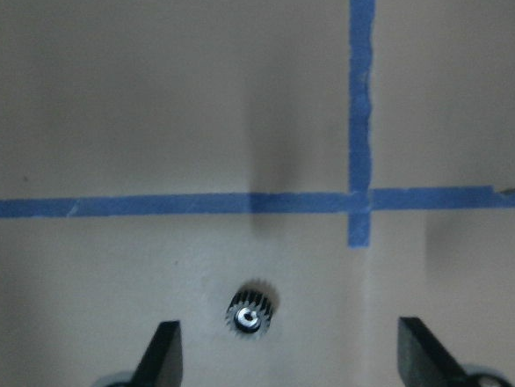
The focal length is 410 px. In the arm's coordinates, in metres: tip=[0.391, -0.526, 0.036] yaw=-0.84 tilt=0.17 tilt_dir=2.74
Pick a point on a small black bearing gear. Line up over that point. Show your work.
Small black bearing gear: pixel (250, 311)
Spot straight below the gripper: (294, 290)
Offset right in the picture ≈ -0.021 m
Offset up in the picture ≈ -0.010 m
Picture right, in the arm's axes = (cos(yaw), sin(yaw)) = (cos(-0.84), sin(-0.84)) = (0.667, -0.745)
Picture up, in the arm's axes = (-sin(yaw), cos(yaw)) = (0.745, 0.667)
Move = offset right × picture right + offset up × picture up = -0.021 × (0.667, -0.745) + (-0.010) × (0.745, 0.667) = (-0.021, 0.009) m
Goal = tip + move = (0.391, -0.526) + (-0.021, 0.009) = (0.370, -0.517) m
Length of the move = √((-0.021)² + 0.009²) = 0.023 m
Lined up to begin with (within 0.02 m)? 0.023 ≥ 0.02, so no
